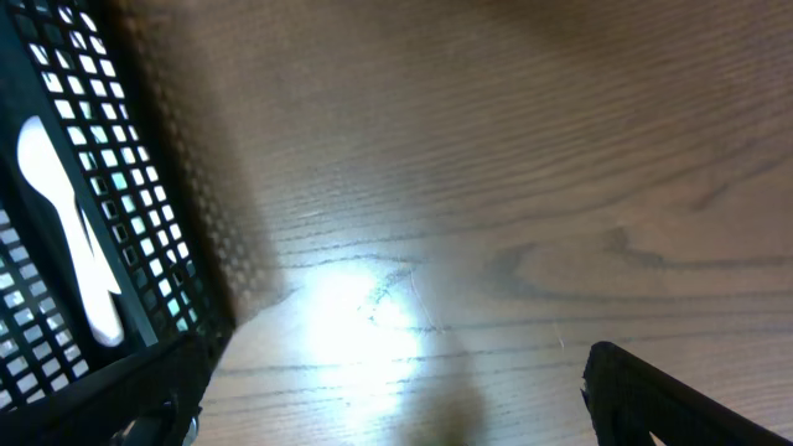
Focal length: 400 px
Question: What forward advance puts the fingertips level with the black basket at pixel 70,84 in mm? Tell me briefly.
Answer: 125 millimetres more.

Question: which way to nudge the arm for the black basket at pixel 70,84, left or right
Answer in a sentence.
Answer: The answer is left.

Question: How far up or down in the gripper frame must the TCP shift to be aligned with the black basket at pixel 70,84 in mm? Answer in a sentence.
Answer: Jog 52 millimetres up.

